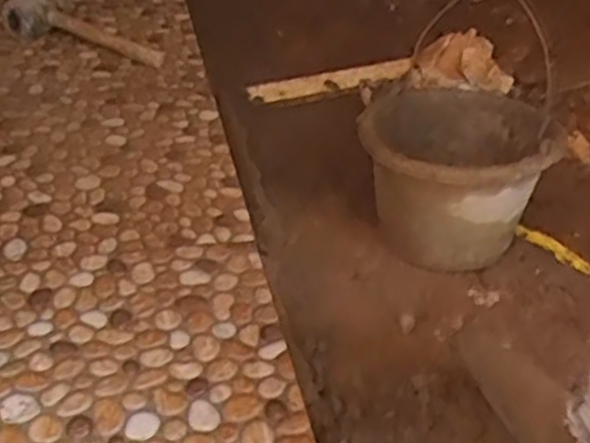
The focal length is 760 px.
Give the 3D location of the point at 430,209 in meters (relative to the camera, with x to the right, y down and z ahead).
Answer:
(0.146, -0.012, 0.826)

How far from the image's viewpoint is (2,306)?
76.2cm

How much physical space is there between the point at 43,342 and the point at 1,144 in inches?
15.78

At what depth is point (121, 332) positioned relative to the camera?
2.432 feet

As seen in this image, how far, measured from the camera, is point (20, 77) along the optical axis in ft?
3.85

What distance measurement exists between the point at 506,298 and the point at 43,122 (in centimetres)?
67.2

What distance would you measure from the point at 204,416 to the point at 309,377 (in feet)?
0.39

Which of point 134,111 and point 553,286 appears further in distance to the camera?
point 134,111

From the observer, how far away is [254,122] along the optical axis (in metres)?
1.11

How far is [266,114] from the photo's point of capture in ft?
3.75

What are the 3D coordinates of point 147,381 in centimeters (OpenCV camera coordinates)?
(-13.5, 14.6, 69.2)

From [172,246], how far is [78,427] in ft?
0.88

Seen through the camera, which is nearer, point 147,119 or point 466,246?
point 466,246

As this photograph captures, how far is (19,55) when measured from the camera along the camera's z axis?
1234mm

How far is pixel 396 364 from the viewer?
0.77 meters

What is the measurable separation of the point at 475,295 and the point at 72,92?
65.9 cm

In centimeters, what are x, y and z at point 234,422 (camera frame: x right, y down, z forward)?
(-5.2, 17.5, 66.2)

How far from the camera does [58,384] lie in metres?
0.68

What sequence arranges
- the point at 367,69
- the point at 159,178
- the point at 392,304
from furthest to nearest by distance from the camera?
the point at 367,69, the point at 159,178, the point at 392,304

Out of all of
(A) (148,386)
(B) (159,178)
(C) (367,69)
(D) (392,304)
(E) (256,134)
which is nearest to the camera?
(A) (148,386)

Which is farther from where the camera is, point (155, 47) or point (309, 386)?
point (155, 47)

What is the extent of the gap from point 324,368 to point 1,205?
440 mm

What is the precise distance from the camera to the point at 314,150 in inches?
41.41
